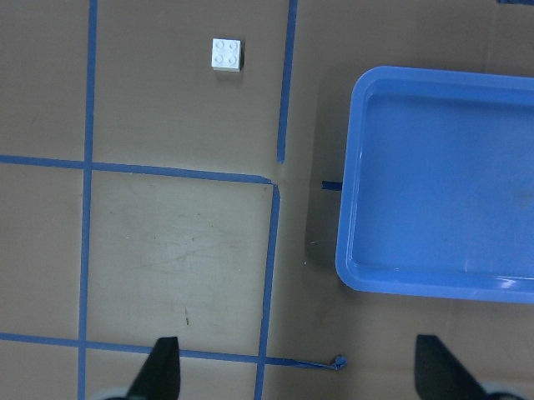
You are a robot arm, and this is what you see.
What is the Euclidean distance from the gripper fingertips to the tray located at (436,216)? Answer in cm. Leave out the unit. 38.2
